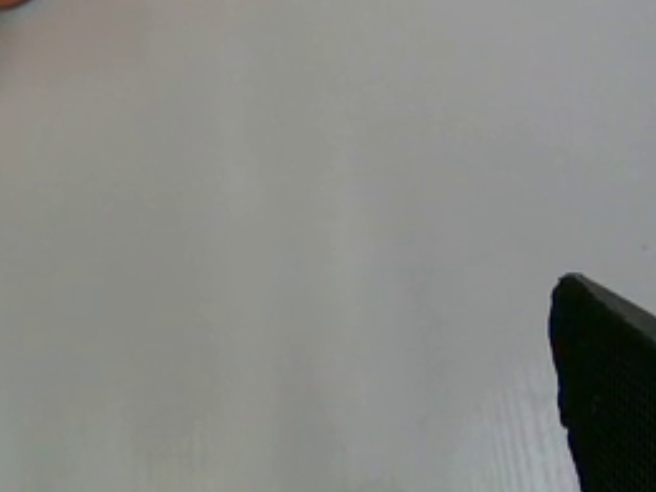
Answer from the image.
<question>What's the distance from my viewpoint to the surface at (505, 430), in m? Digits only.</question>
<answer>0.459</answer>
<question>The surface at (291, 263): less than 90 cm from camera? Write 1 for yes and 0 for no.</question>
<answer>1</answer>
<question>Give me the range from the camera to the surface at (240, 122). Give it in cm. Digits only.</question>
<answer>49.6</answer>
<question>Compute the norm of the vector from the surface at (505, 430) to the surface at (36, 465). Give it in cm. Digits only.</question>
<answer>21.7</answer>
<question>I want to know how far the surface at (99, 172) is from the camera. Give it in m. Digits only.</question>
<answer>0.495</answer>
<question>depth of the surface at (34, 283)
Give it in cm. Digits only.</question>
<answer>48.5</answer>
